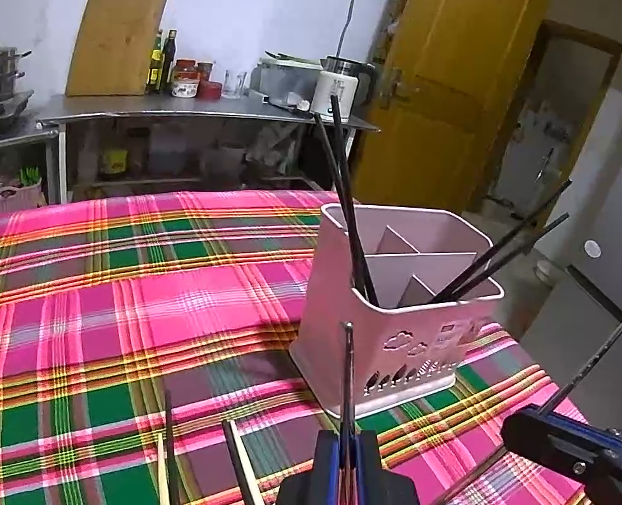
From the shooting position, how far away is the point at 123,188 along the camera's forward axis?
57.74 inches

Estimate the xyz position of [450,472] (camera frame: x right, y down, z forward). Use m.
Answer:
(0.110, 0.170, 0.258)

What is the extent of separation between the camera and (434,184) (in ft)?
6.26

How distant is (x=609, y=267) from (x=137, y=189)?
5.603 feet

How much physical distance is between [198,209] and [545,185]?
3927 millimetres

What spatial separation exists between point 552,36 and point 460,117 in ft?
6.92

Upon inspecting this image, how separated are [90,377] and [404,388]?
267 millimetres

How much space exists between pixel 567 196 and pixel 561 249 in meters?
0.43

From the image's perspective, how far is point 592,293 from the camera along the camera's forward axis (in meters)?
0.96

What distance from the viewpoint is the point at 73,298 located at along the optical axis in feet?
1.13

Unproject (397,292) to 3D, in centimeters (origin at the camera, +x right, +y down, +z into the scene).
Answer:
(7.0, 3.2, 31.0)

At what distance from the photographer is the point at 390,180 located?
1.76 metres

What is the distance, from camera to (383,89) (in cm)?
148.2

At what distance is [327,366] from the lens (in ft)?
0.98

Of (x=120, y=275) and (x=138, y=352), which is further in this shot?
(x=120, y=275)

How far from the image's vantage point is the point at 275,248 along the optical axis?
1.650 feet

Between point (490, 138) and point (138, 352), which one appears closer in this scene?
point (138, 352)

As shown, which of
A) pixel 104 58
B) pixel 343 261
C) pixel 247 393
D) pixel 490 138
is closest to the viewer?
pixel 343 261

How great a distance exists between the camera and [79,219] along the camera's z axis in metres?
0.48

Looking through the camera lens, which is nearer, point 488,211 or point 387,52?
point 387,52

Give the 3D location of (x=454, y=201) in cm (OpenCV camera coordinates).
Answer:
(77.9, -31.0, 206.2)

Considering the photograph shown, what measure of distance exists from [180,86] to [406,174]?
3.503 ft

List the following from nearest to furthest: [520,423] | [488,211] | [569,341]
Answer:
1. [520,423]
2. [569,341]
3. [488,211]
